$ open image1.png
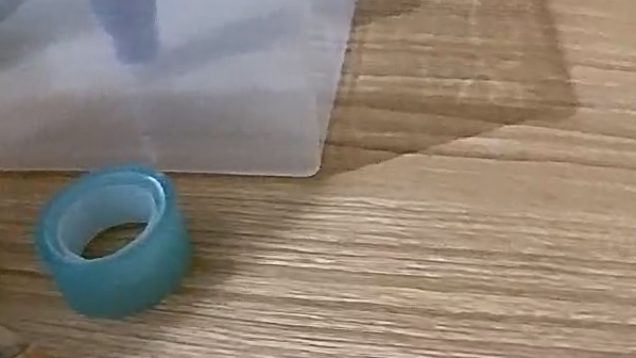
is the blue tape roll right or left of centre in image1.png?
left
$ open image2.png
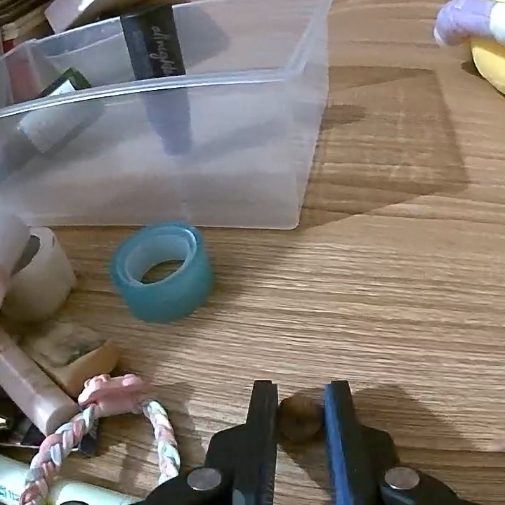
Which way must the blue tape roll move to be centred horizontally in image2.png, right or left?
right
